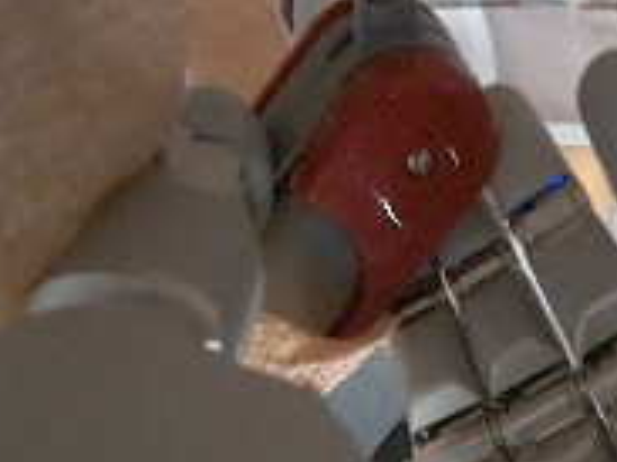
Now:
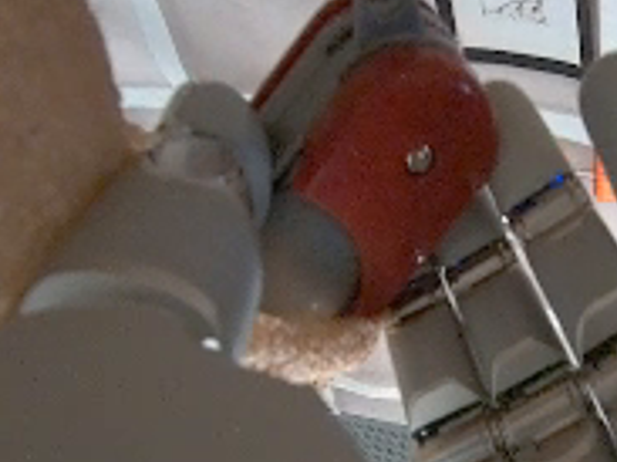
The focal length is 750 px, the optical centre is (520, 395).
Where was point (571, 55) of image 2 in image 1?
out of view
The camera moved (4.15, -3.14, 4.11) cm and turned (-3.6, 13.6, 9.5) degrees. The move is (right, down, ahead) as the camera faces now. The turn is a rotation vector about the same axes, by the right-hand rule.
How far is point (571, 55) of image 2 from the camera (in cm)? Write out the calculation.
In image 1: out of view, so can't triangulate
Depth by eye ≈ 47.6 cm
